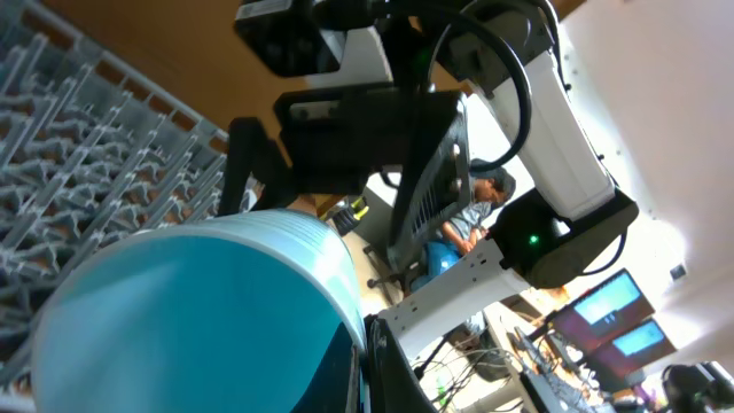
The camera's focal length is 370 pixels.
deeper of the spot at (414, 388) and the spot at (526, 131):
the spot at (526, 131)
closest to lens, the spot at (135, 180) or the spot at (171, 326):
the spot at (171, 326)
